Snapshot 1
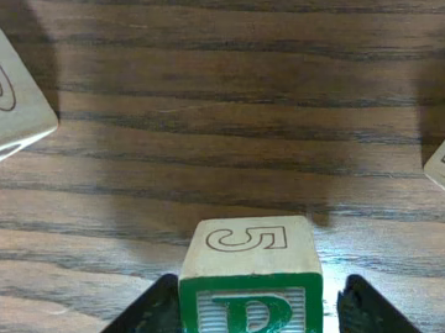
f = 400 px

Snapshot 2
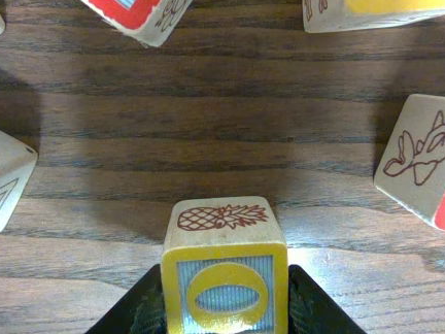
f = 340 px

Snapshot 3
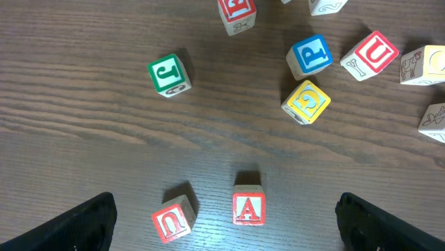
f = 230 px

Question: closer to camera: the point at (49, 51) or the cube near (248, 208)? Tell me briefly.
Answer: Should be the cube near (248, 208).

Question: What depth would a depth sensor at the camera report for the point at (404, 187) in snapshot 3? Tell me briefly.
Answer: Depth: 22.9 cm.

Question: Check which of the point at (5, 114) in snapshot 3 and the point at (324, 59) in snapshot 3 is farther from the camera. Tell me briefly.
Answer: Looks like the point at (5, 114) in snapshot 3.

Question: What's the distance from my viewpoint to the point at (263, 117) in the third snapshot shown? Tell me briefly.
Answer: Around 23.9 cm.

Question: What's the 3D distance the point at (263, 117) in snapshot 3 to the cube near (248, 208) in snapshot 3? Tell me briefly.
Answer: Estimated: 9.1 cm.

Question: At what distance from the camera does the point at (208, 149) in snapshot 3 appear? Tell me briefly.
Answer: Roughly 24.1 cm from the viewpoint.

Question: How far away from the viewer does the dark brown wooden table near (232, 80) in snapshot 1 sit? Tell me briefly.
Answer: 10.2 cm.

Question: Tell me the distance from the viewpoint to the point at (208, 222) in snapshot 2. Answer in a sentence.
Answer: It's about 8.9 cm away.

